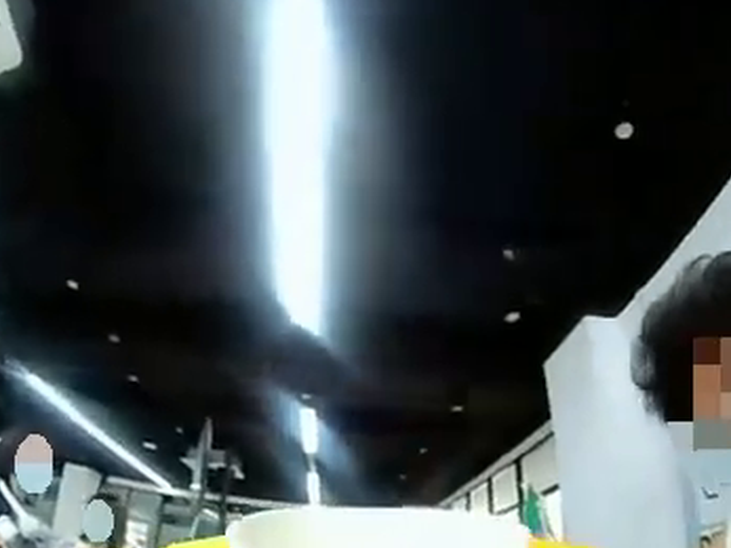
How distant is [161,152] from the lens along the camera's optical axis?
2134 mm

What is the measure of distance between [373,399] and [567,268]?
7.003 ft

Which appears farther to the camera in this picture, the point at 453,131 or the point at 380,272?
the point at 380,272

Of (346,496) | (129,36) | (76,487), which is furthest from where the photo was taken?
(346,496)

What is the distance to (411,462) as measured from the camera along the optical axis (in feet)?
16.757

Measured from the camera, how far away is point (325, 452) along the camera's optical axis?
15.929 ft

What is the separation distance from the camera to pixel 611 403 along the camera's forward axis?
2.560 metres

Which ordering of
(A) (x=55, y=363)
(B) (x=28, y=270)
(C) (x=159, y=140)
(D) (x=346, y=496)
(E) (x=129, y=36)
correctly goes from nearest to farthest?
(E) (x=129, y=36)
(C) (x=159, y=140)
(B) (x=28, y=270)
(A) (x=55, y=363)
(D) (x=346, y=496)

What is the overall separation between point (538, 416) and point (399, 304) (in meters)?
2.333

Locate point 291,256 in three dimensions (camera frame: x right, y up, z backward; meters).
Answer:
(-0.408, 0.103, -2.465)

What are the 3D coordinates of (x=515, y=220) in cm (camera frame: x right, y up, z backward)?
(85.2, 32.5, -247.4)

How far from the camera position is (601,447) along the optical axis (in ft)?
8.287

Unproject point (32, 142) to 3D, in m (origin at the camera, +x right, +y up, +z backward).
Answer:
(-1.877, 0.825, -1.951)

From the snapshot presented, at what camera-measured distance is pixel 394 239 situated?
102.40 inches

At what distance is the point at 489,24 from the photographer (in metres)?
1.645

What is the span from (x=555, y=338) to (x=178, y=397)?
3.478 metres

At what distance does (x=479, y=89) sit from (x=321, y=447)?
4.158 meters

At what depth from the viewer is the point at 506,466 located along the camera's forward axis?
5.270 m

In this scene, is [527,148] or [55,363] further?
[55,363]

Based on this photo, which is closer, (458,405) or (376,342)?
(376,342)

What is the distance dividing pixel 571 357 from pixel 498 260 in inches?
43.70

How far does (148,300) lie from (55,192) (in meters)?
1.088

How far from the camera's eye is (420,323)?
10.418 ft
